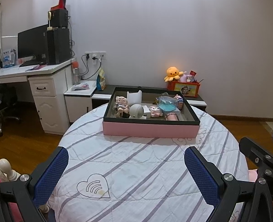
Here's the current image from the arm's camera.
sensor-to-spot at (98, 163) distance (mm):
304
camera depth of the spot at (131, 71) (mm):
1576
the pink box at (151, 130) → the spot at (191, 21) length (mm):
1490
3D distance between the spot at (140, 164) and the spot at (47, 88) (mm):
1184
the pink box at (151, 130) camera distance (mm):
391
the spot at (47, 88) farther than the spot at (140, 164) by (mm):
777
